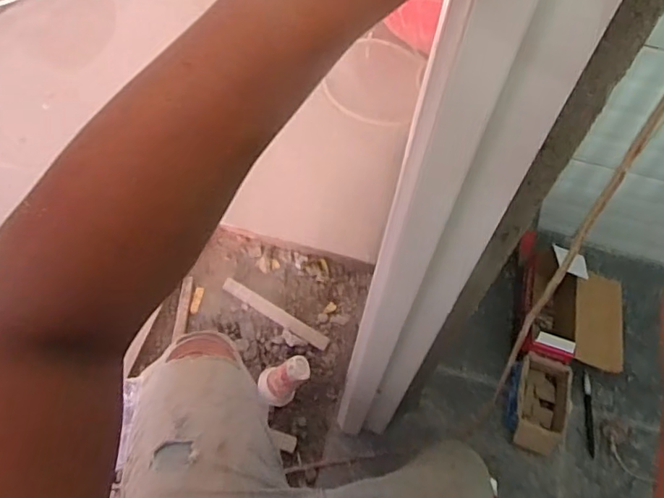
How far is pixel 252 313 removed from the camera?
1.047 m

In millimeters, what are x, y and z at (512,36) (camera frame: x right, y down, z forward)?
(91, -107, 285)

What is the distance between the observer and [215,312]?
105.4 centimetres

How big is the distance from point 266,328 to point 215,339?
28.2 centimetres

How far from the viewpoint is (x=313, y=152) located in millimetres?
1349

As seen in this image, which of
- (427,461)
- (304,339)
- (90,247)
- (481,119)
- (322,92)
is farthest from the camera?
(322,92)

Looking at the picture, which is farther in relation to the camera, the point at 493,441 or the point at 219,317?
the point at 219,317

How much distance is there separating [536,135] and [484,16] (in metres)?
0.101

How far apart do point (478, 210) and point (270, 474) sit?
0.421 meters

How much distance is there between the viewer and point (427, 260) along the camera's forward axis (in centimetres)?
47.0

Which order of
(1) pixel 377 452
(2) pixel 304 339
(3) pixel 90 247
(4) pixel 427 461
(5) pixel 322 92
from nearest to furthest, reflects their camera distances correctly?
1. (3) pixel 90 247
2. (4) pixel 427 461
3. (1) pixel 377 452
4. (2) pixel 304 339
5. (5) pixel 322 92

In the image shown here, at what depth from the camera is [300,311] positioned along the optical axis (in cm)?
108.1

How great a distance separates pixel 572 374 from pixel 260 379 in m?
0.533

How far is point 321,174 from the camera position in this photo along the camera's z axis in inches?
54.32

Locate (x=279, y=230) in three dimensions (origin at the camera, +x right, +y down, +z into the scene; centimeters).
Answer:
(-12.5, -4.4, 135.0)

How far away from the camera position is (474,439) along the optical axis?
0.944m

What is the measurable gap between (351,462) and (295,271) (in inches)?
14.39

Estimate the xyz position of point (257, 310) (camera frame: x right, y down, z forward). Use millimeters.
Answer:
(-138, 114, 1045)

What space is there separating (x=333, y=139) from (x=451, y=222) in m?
0.962

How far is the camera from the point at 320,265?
3.663 ft

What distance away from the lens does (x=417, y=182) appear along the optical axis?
0.396 metres

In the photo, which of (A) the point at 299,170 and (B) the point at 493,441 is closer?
(B) the point at 493,441
